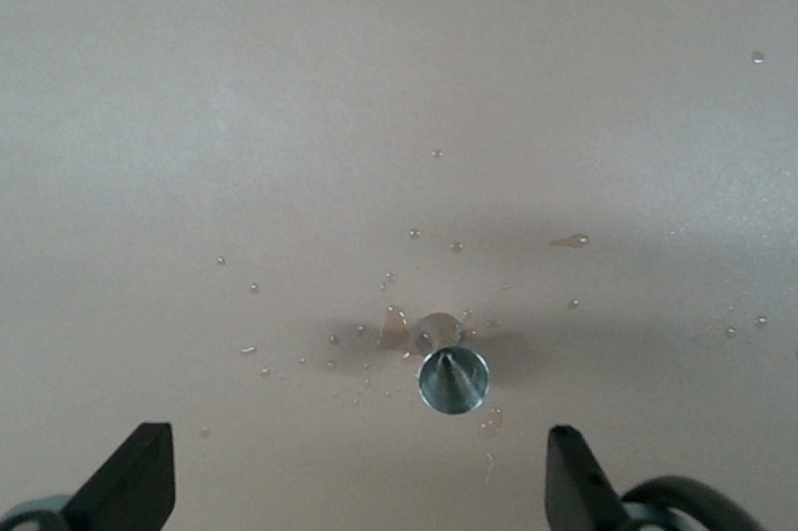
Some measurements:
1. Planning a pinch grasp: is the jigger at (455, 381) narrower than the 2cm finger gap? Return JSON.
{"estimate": false}
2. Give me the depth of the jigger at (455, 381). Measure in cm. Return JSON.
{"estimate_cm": 43.0}
